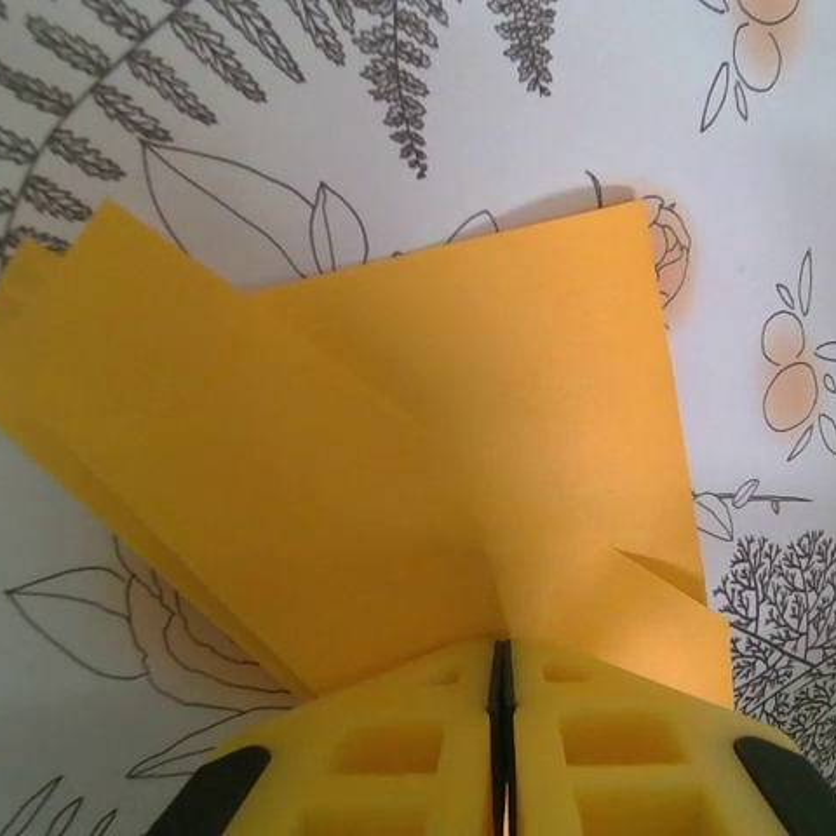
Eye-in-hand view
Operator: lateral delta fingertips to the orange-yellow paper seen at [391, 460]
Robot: left by 13 millimeters
